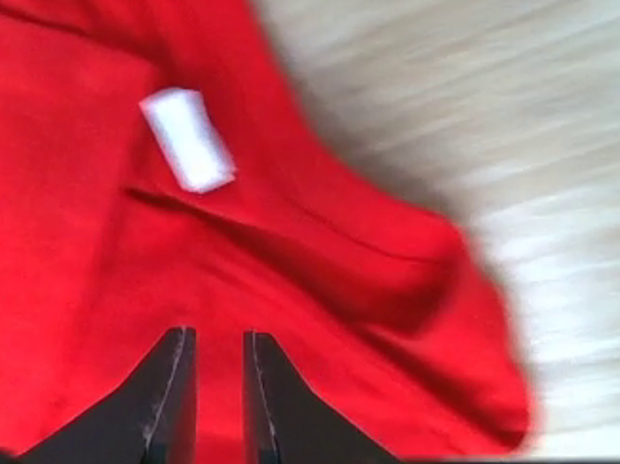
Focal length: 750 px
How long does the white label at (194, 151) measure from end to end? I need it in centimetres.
2.8 cm
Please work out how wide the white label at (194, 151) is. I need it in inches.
0.6 in
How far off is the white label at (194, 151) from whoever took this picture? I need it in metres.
0.192 m
